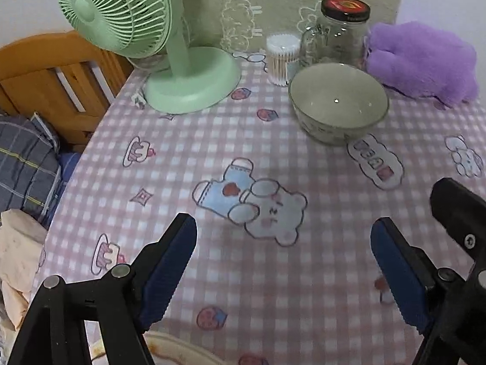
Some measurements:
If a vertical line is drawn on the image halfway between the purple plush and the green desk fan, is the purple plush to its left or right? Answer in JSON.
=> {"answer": "right"}
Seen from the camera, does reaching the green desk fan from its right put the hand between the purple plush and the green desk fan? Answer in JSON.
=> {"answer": "yes"}
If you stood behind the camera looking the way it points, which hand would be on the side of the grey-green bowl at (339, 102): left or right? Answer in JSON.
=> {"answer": "right"}
